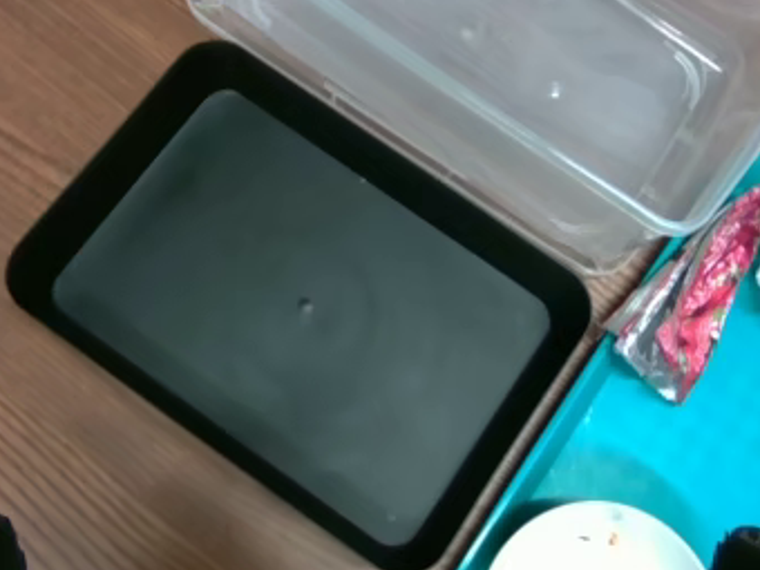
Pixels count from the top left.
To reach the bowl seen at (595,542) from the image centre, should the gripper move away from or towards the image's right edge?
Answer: towards
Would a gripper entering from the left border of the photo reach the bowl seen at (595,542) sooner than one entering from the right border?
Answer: no
